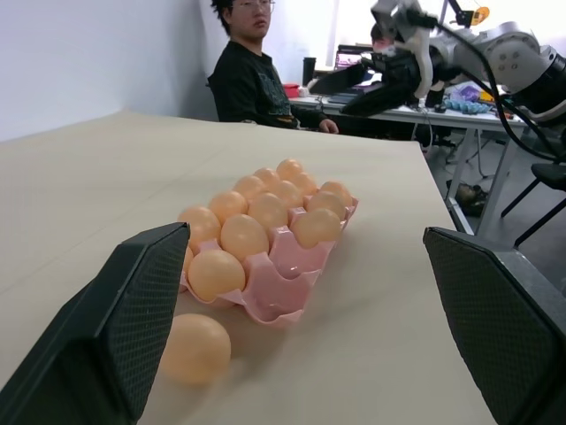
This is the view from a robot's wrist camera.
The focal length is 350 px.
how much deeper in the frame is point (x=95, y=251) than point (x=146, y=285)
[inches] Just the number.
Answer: 10
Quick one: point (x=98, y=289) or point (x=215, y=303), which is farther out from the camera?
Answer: point (x=215, y=303)
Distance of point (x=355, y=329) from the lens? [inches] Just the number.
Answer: 10
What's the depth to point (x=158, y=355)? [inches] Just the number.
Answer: 3
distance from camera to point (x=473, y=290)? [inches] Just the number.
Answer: 3
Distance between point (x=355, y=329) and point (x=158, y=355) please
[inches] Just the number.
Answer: 8
